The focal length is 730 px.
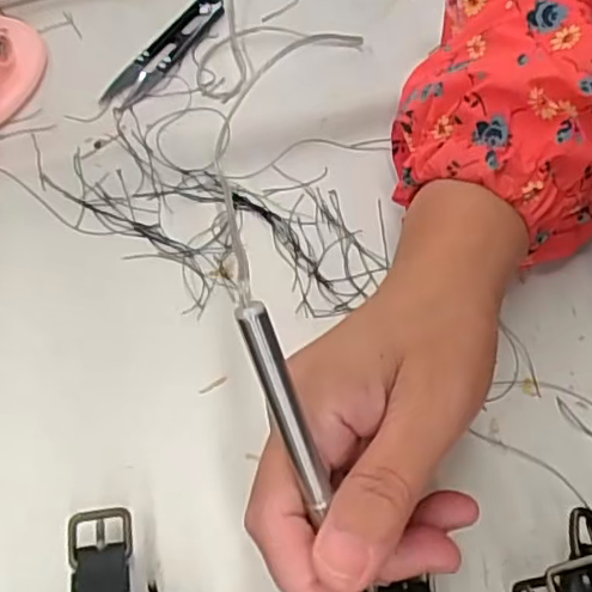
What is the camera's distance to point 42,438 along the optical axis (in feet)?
1.030

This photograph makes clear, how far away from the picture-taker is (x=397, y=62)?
403 mm

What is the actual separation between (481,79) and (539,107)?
2.7cm

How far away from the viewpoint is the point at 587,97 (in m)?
0.285

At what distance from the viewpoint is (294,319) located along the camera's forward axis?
0.331 meters

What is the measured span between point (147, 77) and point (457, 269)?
0.229 meters

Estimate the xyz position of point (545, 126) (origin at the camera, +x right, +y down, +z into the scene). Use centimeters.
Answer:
(10.2, -6.9, 28.5)

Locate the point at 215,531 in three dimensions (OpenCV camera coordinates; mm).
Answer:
(-30, 90, 292)

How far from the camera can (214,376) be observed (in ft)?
1.058

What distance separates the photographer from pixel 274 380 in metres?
0.210

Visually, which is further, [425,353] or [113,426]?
[113,426]

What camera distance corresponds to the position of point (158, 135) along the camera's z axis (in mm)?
373

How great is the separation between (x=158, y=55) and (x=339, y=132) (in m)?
0.119

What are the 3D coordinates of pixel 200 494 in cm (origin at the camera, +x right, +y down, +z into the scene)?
(-3.7, 7.8, 29.9)

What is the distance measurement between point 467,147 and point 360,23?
16.3 centimetres

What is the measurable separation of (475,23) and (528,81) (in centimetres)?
6.9

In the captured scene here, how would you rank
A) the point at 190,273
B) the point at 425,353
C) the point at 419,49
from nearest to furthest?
the point at 425,353, the point at 190,273, the point at 419,49

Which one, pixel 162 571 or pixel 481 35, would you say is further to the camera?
pixel 481 35

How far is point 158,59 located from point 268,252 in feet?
0.486

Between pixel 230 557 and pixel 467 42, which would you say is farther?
pixel 467 42

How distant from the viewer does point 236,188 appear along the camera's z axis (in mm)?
371

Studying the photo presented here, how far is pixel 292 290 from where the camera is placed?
13.39 inches

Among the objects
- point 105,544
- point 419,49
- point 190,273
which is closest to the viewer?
point 105,544
